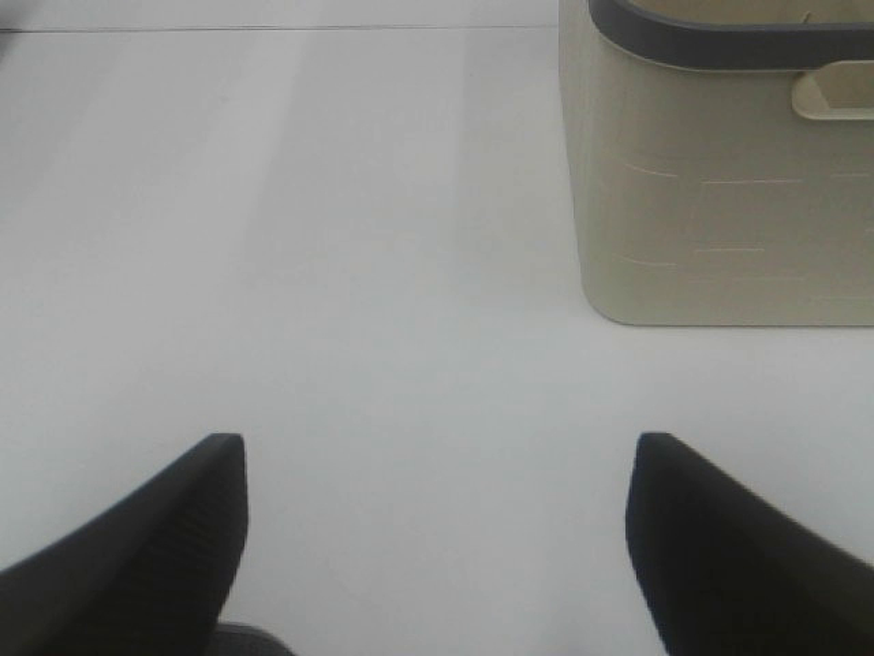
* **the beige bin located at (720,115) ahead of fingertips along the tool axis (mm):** 212
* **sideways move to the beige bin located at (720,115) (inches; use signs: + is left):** -5
